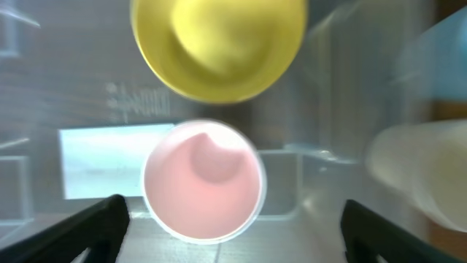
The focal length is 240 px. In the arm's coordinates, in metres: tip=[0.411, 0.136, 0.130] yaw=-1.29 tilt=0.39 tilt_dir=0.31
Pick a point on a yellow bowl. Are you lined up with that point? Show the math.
Yellow bowl: pixel (209, 87)
Spot straight below the gripper: (233, 162)
Gap right in the picture ~ -0.020 m
Gap up in the picture ~ 0.067 m
Picture right, in the arm's axes = (cos(yaw), sin(yaw)) = (cos(-1.29), sin(-1.29)) = (0.277, -0.961)
Picture up, in the arm's axes = (-sin(yaw), cos(yaw)) = (0.961, 0.277)
Move = gap right * picture right + gap up * picture up = -0.020 * (0.277, -0.961) + 0.067 * (0.961, 0.277) = (0.059, 0.038) m
Goal = tip + move = (0.411, 0.136) + (0.059, 0.038) = (0.470, 0.174) m
Length of the move = sqrt(0.059**2 + 0.038**2) = 0.070 m
Lined up (within 0.02 m)? 0.070 >= 0.02, so no
